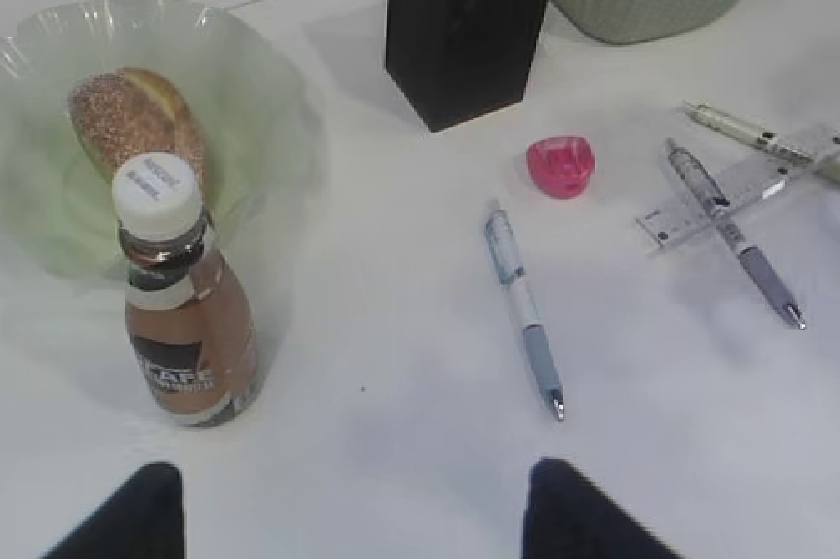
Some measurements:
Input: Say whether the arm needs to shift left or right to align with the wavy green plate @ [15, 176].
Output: Left.
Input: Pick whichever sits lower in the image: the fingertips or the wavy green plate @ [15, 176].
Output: The fingertips.
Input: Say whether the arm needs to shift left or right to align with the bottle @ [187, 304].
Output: Left.
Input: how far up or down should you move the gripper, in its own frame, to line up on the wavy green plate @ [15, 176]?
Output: 35 millimeters down.
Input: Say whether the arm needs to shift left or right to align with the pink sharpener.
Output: Right.
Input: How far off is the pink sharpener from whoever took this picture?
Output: 511 millimeters.
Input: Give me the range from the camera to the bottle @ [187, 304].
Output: 344 millimeters.
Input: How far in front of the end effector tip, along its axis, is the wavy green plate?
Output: 392 millimeters.
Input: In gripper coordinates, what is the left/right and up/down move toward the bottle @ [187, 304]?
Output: 67 millimeters left, 52 millimeters down.
